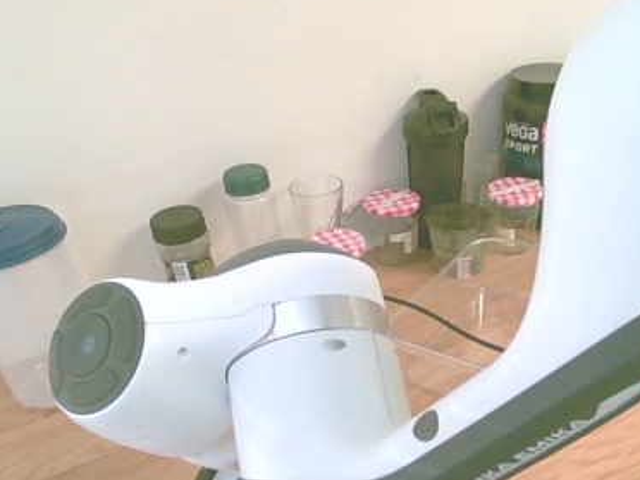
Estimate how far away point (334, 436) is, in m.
0.323
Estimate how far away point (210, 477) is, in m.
0.477
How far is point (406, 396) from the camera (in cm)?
36.4
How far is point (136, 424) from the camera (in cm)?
34.2
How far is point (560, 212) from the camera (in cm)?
24.4
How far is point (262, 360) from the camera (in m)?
0.346
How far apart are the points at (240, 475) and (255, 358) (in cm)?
16.9
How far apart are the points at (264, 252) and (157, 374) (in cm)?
9.0
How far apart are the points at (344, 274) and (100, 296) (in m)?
0.125
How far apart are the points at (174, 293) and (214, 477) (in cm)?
17.9
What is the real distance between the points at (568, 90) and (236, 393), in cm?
21.9
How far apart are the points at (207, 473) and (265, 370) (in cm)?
16.7
